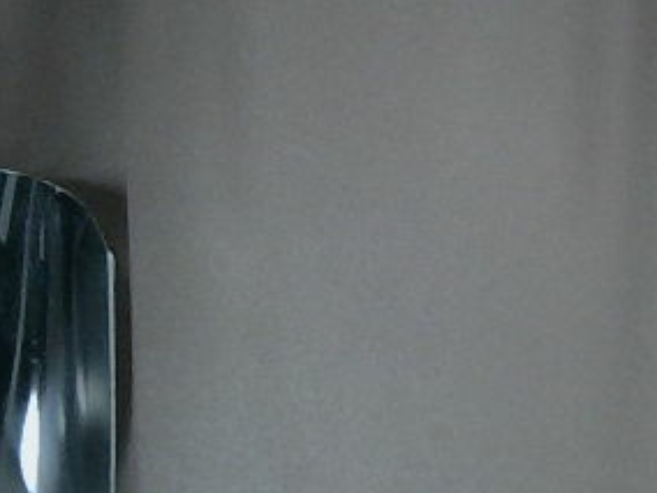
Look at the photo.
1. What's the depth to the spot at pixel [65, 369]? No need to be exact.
30 cm
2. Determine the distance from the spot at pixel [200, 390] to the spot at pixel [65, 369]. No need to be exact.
4 cm
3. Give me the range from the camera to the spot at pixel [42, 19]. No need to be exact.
30 cm
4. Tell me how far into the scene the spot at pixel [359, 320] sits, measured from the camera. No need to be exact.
32 cm
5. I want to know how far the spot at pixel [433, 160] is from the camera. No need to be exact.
31 cm
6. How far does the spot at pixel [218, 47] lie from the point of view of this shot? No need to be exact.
31 cm
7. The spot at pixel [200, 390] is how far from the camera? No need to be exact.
32 cm
